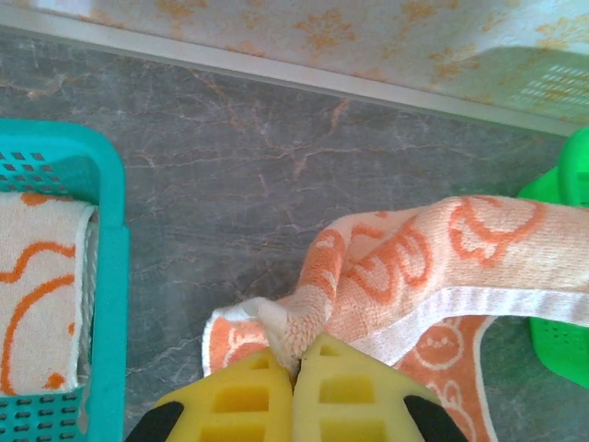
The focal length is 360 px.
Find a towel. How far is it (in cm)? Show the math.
Pixel: (46, 234)
Opposite edges: (48, 196), (48, 392)
Span in pixels = 392 - 196 = 196 px
Actual span: about 13.2 cm
Depth = focal length * actual span / span in pixels = 360 * 13.2 / 196 = 24.2 cm
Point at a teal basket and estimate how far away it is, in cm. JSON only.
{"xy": [56, 158], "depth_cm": 22.3}
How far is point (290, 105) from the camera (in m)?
0.366
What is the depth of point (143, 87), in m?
0.336
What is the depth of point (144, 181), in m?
0.320
